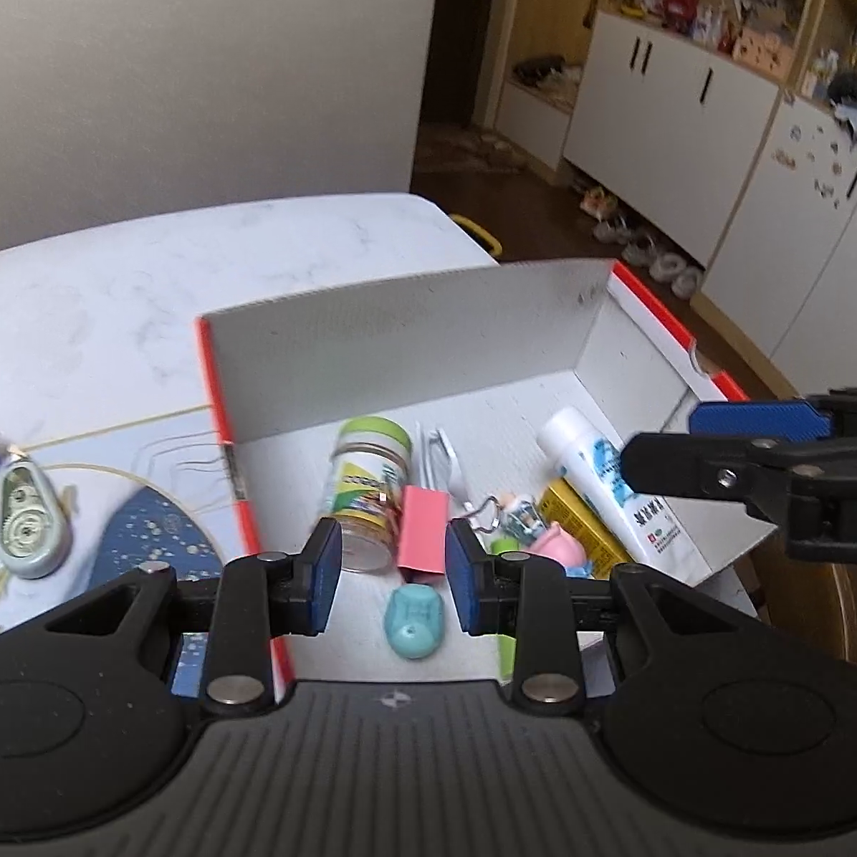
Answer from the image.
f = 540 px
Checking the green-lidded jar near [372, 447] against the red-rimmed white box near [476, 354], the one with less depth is the green-lidded jar.
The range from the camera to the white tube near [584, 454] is 28.1 cm.
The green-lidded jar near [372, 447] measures 4.1 cm across.
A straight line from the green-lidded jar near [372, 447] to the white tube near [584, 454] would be 11.6 cm long.
